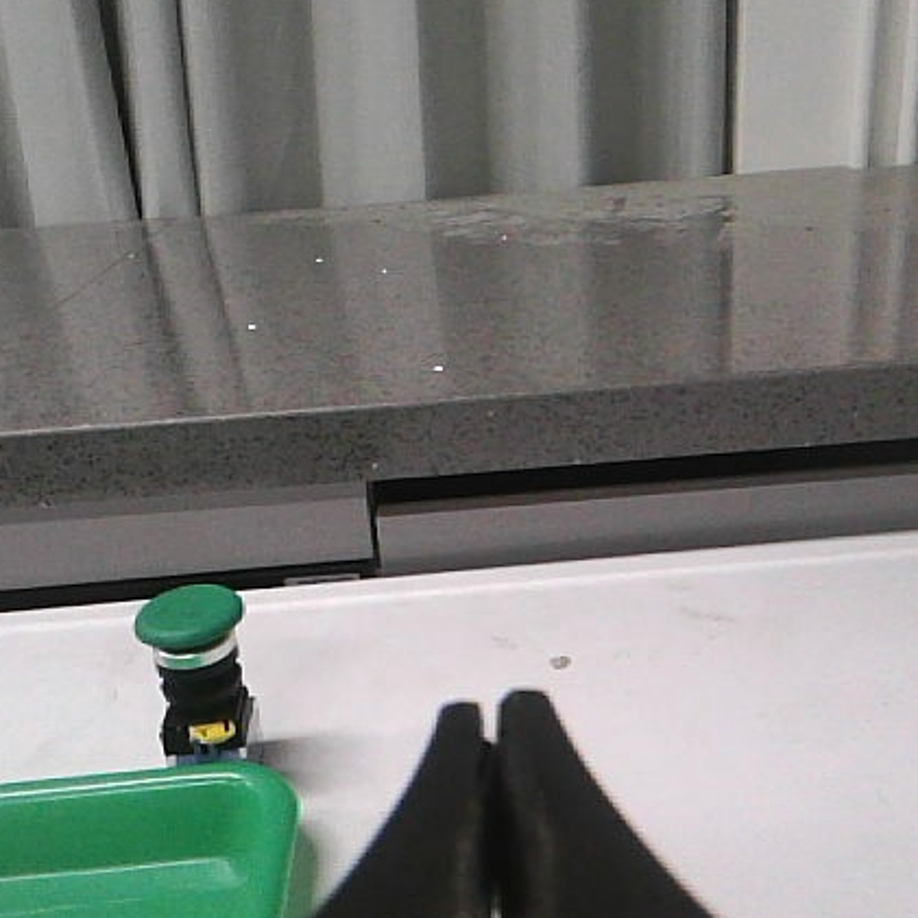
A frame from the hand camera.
**What is the position of the green button expressed in the camera frame? Axes: x forward, y right, z up. Answer in cm.**
(38.4, -10.4, -4.7)

